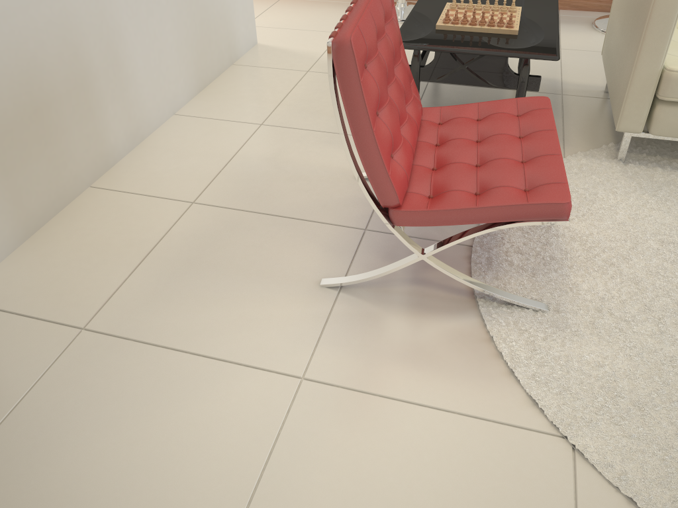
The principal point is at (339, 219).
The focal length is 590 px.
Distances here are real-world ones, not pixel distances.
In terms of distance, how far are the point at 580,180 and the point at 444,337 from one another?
1063mm

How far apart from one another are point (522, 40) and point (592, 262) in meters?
1.07

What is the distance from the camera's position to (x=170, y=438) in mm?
1451

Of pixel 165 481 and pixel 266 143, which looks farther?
pixel 266 143

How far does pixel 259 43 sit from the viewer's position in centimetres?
380

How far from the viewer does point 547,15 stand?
9.12ft

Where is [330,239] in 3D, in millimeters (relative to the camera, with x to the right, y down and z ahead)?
(-30, 73, 2093)

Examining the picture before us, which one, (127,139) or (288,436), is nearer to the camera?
(288,436)

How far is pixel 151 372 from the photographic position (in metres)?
1.62

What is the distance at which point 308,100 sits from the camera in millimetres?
3057

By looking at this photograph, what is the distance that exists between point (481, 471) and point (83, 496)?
917 mm

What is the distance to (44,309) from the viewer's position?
6.02 ft

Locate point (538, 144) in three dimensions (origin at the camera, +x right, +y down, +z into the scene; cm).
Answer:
(62, -23, 182)

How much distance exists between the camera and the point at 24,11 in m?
1.97

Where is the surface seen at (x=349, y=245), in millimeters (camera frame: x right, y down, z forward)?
(38, 90, 2064)

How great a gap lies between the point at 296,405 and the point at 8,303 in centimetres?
102

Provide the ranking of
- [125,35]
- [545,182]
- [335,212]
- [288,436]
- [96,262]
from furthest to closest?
[125,35]
[335,212]
[96,262]
[545,182]
[288,436]

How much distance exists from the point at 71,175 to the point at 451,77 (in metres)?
1.63

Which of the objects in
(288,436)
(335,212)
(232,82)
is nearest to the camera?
(288,436)

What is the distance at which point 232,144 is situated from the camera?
2.69 m

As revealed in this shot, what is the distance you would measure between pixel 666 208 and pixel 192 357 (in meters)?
1.77

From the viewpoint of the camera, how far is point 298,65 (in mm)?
3461

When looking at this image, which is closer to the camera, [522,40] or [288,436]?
[288,436]
